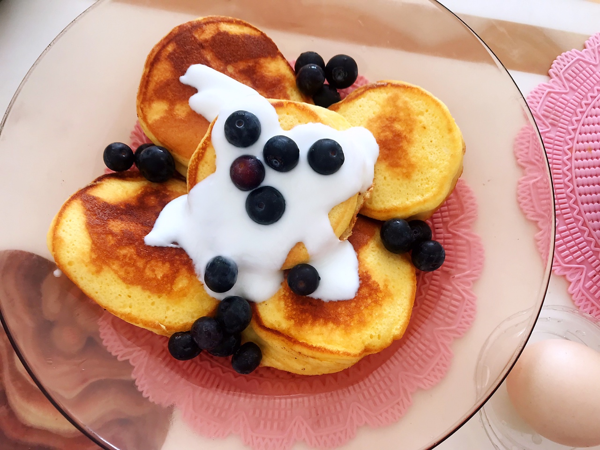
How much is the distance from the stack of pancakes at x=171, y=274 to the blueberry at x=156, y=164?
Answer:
47mm
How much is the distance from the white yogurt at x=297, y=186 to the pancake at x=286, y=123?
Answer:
29mm
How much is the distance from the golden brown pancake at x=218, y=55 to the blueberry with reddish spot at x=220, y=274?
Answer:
99mm
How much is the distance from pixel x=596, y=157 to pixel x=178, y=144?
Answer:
190mm
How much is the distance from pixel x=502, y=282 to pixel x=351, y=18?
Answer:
143mm
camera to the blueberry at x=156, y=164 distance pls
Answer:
251mm
